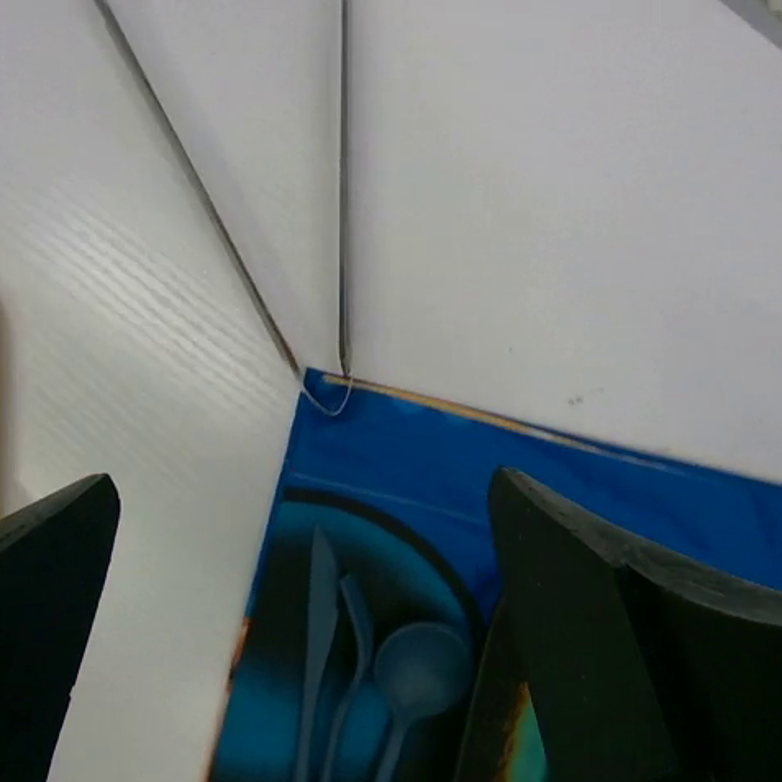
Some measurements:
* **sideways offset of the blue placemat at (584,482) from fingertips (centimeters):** right 11.6
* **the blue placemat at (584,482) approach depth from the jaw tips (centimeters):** 6.7
